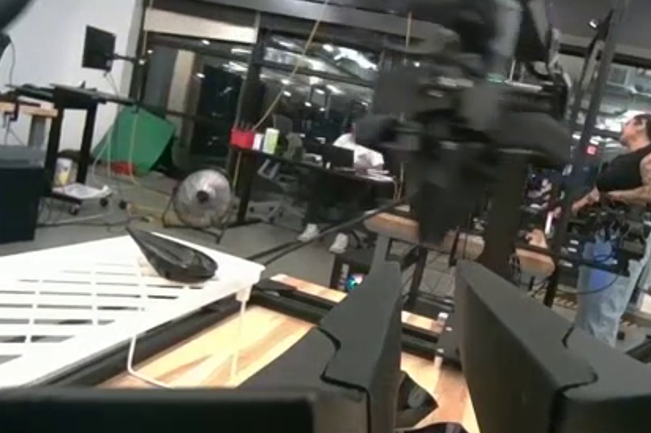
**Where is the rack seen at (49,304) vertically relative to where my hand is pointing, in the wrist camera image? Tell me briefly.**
Estimate: 0.132 m down.

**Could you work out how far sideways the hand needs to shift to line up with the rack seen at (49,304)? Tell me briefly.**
That's 0.242 m left.

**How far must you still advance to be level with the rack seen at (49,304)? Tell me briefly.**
0.207 m or so.

